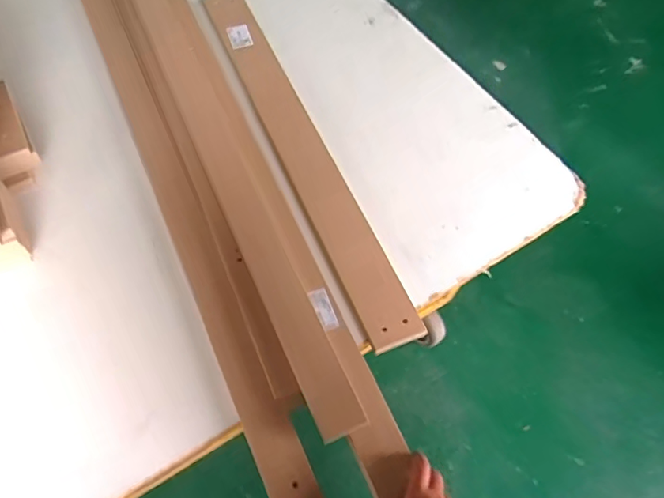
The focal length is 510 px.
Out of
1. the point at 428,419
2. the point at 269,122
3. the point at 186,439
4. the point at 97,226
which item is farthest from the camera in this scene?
the point at 428,419

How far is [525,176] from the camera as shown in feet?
2.750

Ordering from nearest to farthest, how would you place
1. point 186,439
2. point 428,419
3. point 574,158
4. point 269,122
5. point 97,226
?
point 186,439
point 97,226
point 269,122
point 428,419
point 574,158

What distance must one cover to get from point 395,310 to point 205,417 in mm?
295

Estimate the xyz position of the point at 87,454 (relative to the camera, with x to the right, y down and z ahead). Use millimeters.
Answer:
(-311, 261, 611)

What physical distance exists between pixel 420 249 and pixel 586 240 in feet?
2.899

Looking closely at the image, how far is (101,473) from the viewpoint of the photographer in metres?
0.602

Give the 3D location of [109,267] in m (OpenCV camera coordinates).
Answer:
(-0.332, 0.028, 0.731)

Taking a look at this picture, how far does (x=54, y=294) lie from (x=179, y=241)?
197 mm

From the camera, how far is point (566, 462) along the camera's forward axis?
4.099 ft

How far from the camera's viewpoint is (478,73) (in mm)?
1879

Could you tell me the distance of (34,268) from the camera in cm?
72.4

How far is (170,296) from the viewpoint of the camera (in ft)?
2.324

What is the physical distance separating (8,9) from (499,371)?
1352mm

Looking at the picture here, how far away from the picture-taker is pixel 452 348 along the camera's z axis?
133.5 cm

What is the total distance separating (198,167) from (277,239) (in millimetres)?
185

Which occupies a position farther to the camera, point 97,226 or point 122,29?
point 122,29

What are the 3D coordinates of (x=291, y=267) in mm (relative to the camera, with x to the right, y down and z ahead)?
(-58, 26, 699)

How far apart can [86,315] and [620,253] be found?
1.337 meters

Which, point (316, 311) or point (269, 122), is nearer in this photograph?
point (316, 311)

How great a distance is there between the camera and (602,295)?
1406 mm

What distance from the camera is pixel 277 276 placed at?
2.273 ft
